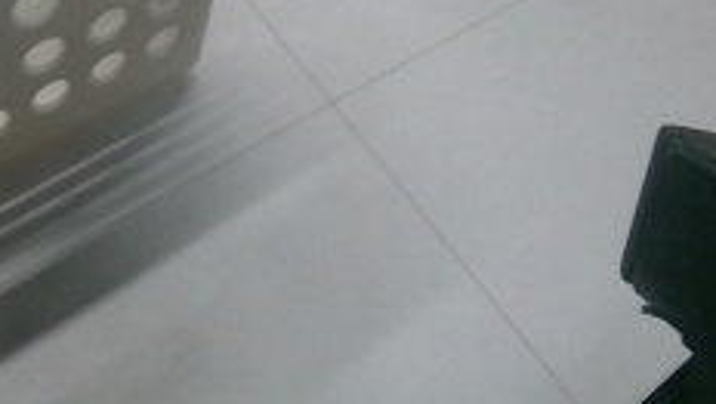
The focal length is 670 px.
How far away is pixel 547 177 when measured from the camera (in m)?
0.198

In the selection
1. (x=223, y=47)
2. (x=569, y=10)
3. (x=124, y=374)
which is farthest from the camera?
(x=569, y=10)

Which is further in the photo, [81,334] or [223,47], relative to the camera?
[223,47]

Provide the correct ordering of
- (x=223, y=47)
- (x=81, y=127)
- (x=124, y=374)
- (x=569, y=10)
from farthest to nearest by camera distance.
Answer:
(x=569, y=10), (x=223, y=47), (x=81, y=127), (x=124, y=374)

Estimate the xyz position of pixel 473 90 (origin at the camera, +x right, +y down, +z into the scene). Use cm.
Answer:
(3.3, -3.2, 20.4)

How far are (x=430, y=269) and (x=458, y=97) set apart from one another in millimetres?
56

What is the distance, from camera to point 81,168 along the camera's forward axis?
0.159 m

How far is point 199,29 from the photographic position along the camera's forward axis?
161 mm

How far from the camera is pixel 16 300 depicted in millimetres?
141

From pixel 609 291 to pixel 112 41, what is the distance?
0.140 meters

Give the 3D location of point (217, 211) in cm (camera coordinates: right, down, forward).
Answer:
(-3.5, 0.2, 16.5)

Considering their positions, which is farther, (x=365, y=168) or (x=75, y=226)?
(x=365, y=168)

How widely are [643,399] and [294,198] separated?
3.90 inches

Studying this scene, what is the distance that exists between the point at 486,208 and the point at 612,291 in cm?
3.9

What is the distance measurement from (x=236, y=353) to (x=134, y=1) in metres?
0.080

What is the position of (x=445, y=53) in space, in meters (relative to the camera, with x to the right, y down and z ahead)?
(0.025, -0.044, 0.207)

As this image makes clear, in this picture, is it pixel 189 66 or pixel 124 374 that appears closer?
pixel 124 374

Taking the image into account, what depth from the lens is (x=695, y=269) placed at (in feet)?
0.279

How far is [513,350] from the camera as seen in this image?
17.3cm

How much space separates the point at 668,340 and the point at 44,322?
15.6 centimetres

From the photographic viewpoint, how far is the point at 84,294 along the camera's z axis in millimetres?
146

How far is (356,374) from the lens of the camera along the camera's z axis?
0.158m

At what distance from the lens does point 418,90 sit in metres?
0.199
